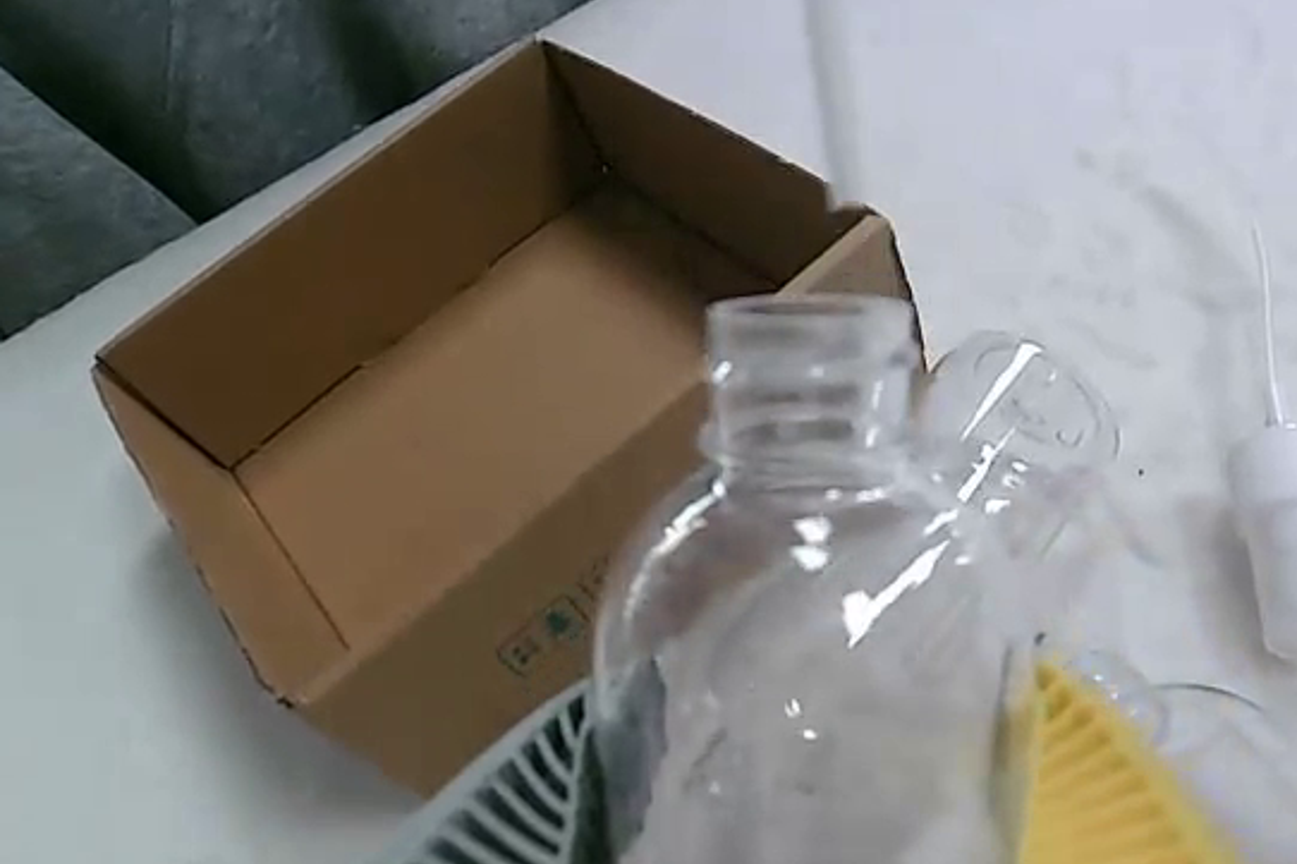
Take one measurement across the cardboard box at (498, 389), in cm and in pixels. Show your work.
True size: about 19.2 cm
Opposite edges: (220, 606), (787, 166)
Size in pixels = sqrt((787 - 220)^2 + (606 - 166)^2) = 718 px
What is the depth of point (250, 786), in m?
0.30
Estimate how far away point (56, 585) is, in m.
0.38
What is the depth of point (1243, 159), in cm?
31.1
